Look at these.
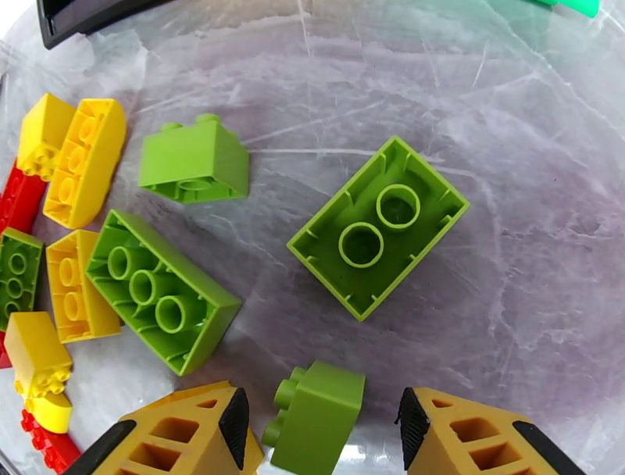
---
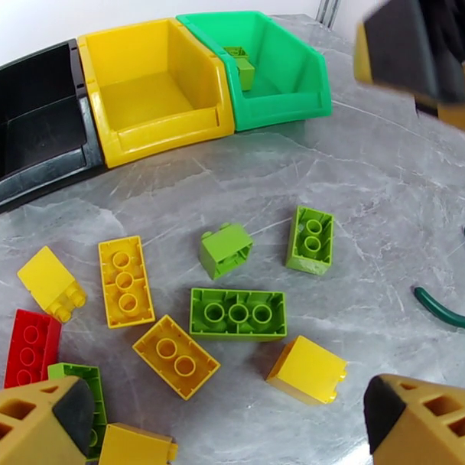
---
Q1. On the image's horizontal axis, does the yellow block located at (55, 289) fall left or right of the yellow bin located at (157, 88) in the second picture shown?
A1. Left.

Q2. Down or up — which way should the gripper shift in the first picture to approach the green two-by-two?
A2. Up.

